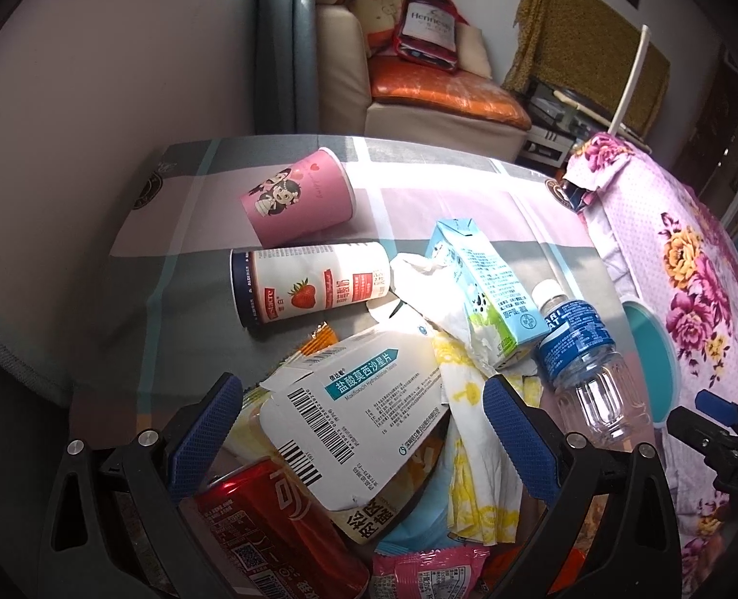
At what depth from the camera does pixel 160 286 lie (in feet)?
0.726

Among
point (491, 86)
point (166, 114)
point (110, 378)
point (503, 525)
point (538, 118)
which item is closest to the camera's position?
point (503, 525)

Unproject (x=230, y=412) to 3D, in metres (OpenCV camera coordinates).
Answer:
(-0.049, 0.040, 0.092)

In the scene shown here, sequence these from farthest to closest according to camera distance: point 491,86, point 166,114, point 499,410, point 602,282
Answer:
point 491,86 > point 166,114 > point 602,282 > point 499,410

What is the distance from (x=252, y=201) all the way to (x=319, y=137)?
213mm

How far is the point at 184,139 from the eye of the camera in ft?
1.391

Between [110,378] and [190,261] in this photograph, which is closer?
[110,378]

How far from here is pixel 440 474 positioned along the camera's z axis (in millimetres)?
155

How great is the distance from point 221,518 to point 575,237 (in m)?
0.465

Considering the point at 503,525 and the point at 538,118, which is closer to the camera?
the point at 503,525

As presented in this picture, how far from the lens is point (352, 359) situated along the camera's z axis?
0.487ft

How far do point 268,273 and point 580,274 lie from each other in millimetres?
340

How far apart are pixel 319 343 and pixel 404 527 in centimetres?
13.2

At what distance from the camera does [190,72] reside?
1.202 feet

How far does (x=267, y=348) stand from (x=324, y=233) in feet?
0.401

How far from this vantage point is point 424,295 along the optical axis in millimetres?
196

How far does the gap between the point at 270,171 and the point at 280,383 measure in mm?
284

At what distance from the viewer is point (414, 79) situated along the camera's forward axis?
815mm

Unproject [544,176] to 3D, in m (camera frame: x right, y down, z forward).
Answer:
(0.298, -0.206, 0.406)

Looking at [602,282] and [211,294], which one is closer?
[211,294]

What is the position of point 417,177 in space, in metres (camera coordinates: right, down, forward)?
(0.060, -0.149, 0.340)

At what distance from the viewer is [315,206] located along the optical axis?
0.751ft

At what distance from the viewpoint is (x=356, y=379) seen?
14.0cm
